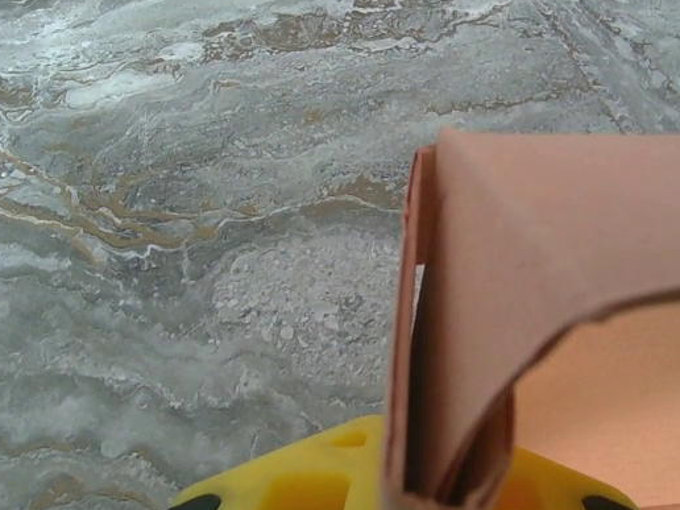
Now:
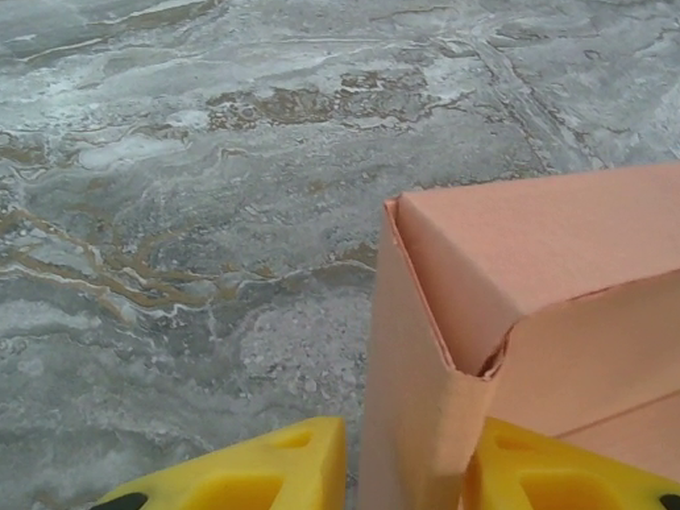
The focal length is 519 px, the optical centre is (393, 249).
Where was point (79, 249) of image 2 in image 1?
[57, 190]
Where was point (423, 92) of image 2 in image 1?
[448, 8]
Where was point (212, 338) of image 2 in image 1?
[184, 280]
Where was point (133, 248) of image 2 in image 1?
[111, 187]
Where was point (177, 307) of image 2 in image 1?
[150, 248]
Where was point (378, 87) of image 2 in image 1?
[396, 6]
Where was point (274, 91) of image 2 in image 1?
[277, 17]
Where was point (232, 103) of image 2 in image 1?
[230, 32]
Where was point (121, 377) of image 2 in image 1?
[86, 321]
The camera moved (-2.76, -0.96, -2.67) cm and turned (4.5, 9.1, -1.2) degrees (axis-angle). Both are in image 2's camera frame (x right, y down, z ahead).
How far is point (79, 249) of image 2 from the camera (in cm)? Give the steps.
Match in image 1: (57, 190)
Lens distortion: small
With the camera's turn undone = (57, 190) rotated by (-4.5, -9.1, 1.2) degrees = (-70, 217)
Parallax in x = -70 - 79 = -149 px
Pixels from centre = -70 - 393 = -463 px
Depth = (focal length × move right - pixels from centre × move ahead) / parallax = (519 × (-2.76) - (-463) × (-2.67)) / (-149) = (-1432.44 - 1236.21) / (-149) = -2668.65 / (-149) = 17.9 cm
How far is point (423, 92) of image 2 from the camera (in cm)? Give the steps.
Match in image 1: (448, 8)
Lens distortion: small
With the camera's turn undone = (448, 8) rotated by (-4.5, -9.1, 1.2) degrees = (369, 57)
Parallax in x = 369 - 423 = -54 px
Pixels from centre = 369 - 393 = -24 px
Depth = (focal length × move right - pixels from centre × move ahead) / parallax = (519 × (-2.76) - (-24) × (-2.67)) / (-54) = (-1432.44 - 64.08) / (-54) = -1496.52 / (-54) = 27.7 cm
